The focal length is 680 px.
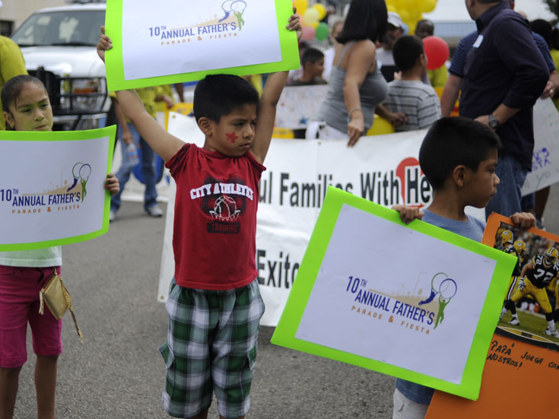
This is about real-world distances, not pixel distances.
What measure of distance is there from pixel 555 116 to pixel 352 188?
1.93 m

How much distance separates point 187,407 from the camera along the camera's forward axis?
2475 millimetres

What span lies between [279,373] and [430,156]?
5.81 feet

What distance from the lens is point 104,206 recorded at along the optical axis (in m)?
2.80

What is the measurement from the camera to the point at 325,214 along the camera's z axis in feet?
6.79

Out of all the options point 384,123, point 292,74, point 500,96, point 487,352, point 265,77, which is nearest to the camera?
point 487,352

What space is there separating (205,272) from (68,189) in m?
0.67

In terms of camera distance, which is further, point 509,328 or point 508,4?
point 508,4

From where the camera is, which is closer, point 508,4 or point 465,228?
point 465,228

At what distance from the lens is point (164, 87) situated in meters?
7.19

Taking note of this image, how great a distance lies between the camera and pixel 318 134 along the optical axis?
4653 mm

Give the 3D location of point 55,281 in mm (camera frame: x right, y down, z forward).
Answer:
(-906, 293, 2724)

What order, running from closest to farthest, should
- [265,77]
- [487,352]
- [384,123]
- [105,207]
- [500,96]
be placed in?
[487,352] → [105,207] → [500,96] → [384,123] → [265,77]

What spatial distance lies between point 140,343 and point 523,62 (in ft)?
8.83

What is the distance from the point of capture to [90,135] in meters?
2.61

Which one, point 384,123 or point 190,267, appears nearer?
point 190,267

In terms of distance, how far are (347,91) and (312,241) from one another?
2.36 m

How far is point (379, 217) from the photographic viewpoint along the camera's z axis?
2082mm

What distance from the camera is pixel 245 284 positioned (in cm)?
246

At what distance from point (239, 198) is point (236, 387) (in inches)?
27.3

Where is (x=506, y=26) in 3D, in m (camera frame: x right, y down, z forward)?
(1.25, -1.02, 3.80)

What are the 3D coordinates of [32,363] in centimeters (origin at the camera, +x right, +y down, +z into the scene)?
(-136, 85, 371)

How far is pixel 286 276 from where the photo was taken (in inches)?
162
